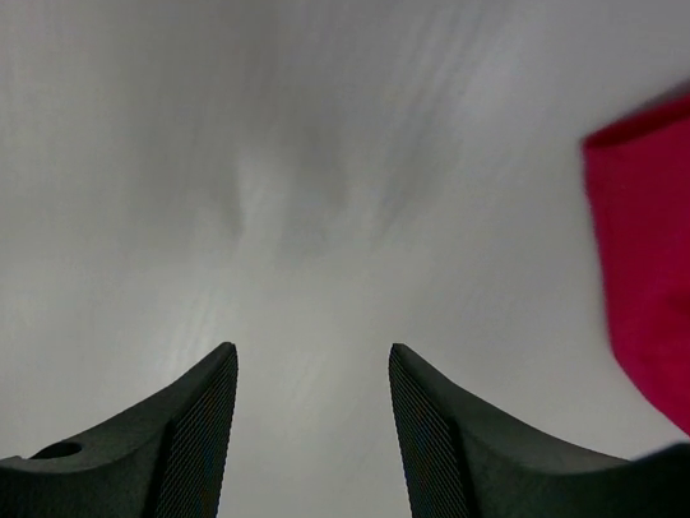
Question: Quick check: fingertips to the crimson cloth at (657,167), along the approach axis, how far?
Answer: The crimson cloth at (657,167): 5.6 centimeters.

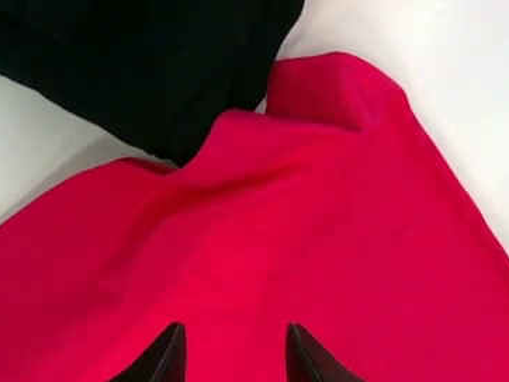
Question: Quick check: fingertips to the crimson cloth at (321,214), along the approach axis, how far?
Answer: The crimson cloth at (321,214): 17.6 centimeters.

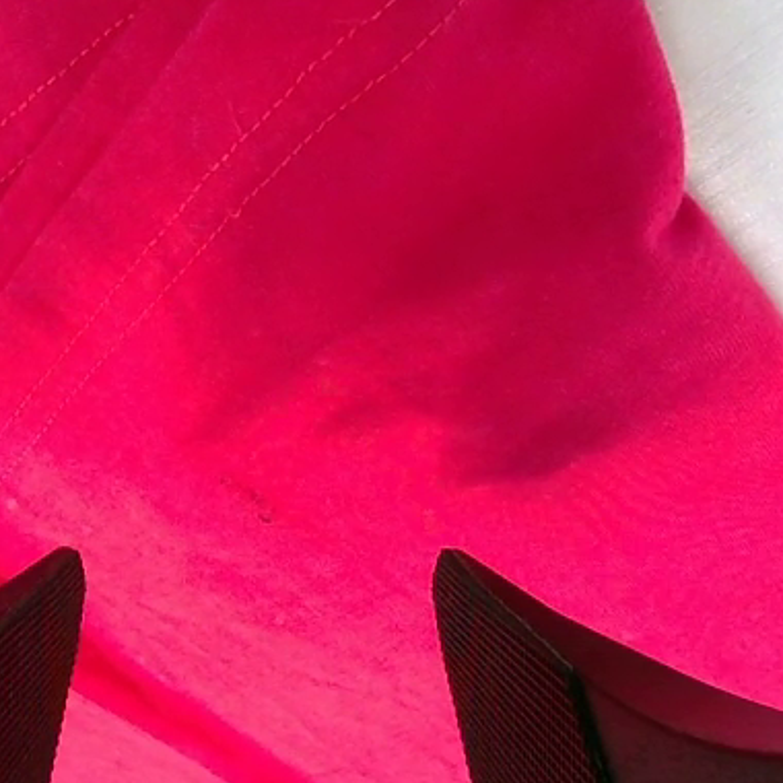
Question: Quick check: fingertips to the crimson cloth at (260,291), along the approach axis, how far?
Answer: The crimson cloth at (260,291): 3.0 centimeters.

